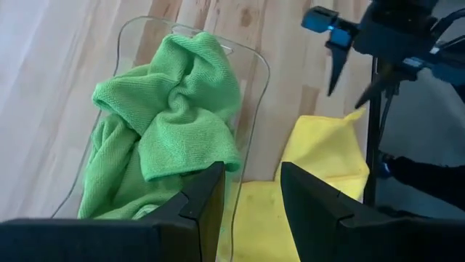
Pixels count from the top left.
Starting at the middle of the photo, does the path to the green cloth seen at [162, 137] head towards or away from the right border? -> away from
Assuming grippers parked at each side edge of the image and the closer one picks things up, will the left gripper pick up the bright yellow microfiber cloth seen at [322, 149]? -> no
